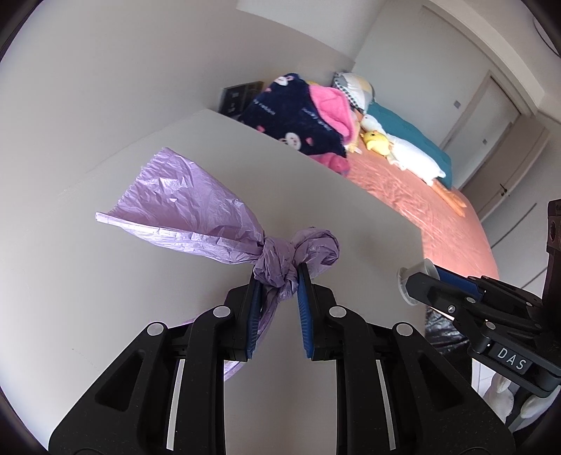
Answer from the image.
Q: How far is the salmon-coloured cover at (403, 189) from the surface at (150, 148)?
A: Around 1.233 meters.
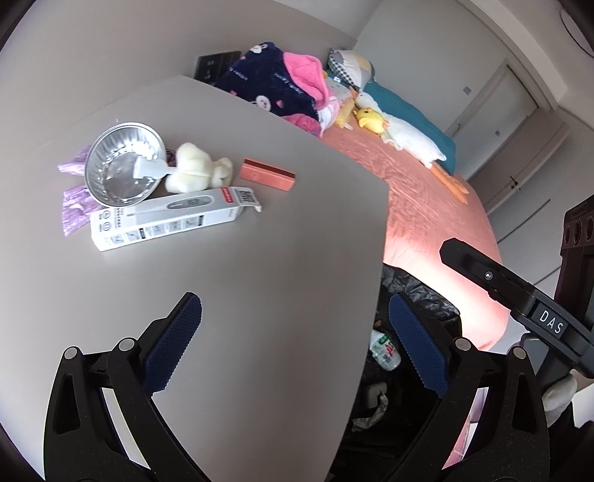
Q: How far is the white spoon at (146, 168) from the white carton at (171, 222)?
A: Around 0.052 meters.
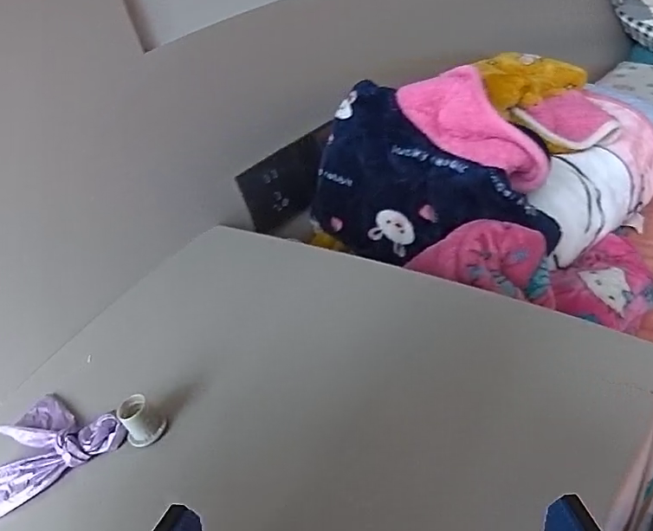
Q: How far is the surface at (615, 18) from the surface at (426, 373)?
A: Around 1.586 meters.
